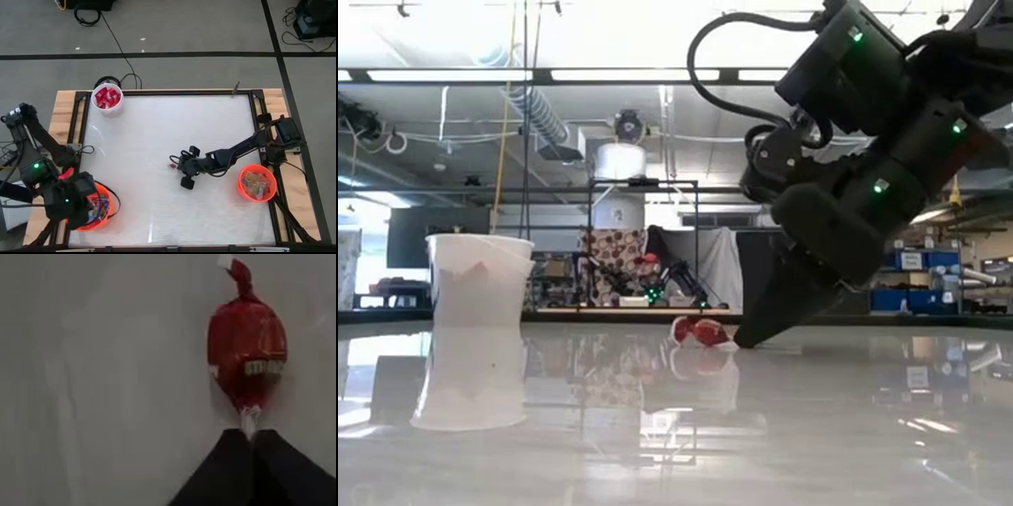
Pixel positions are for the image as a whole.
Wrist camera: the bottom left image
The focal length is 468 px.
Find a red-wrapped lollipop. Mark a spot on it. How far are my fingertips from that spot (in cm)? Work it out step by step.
Where the fingertips would meet: pixel (252, 450), depth ≈ 10.9 cm
Red-wrapped lollipop: pixel (246, 349), depth ≈ 10.3 cm
Ahead = object depth − fingertip depth = 10.3 − 10.9 = -0.6 cm
Right of the fingertips ≈ -0.2 cm
Down from the fingertips ≈ -2.3 cm
Total distance = √(ahead² + right² + down²) = √((-0.6)² + (-0.2)² + (-2.3)²) = 2.4 cm
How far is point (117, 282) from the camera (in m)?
0.119
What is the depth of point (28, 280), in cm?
12.0
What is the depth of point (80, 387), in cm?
10.9
